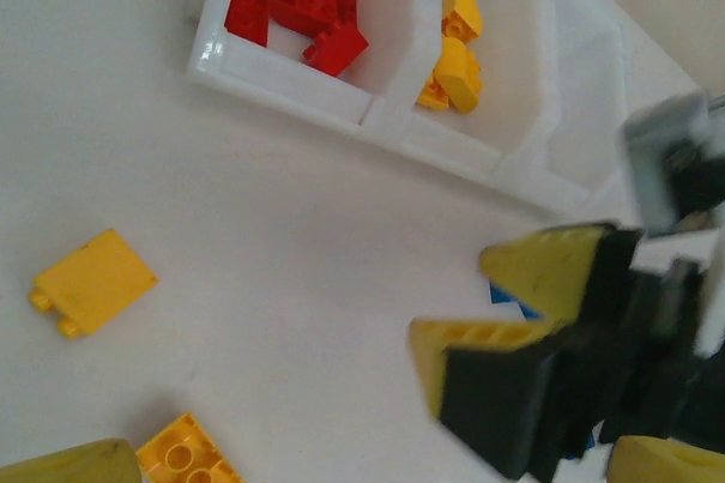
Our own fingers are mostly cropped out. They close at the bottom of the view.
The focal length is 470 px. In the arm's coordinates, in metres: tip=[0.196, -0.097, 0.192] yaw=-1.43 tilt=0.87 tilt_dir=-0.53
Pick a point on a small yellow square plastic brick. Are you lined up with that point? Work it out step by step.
Small yellow square plastic brick: pixel (181, 460)
Going straight down, the gripper lands at: (162, 414)
Offset right in the picture ~ 0.005 m
Offset up in the picture ~ -0.020 m
Picture right, in the arm's axes = (cos(yaw), sin(yaw)) = (cos(-1.43), sin(-1.43)) = (0.140, -0.990)
Picture up, in the arm's axes = (-sin(yaw), cos(yaw)) = (0.990, 0.140)
Move = offset right * picture right + offset up * picture up = 0.005 * (0.140, -0.990) + (-0.020) * (0.990, 0.140) = (-0.019, -0.008) m
Target = tip + move = (0.196, -0.097) + (-0.019, -0.008) = (0.177, -0.105) m
Length of the move = sqrt((-0.019)**2 + (-0.008)**2) = 0.021 m
Lined up (within 0.02 m)? 0.021 >= 0.02, so no
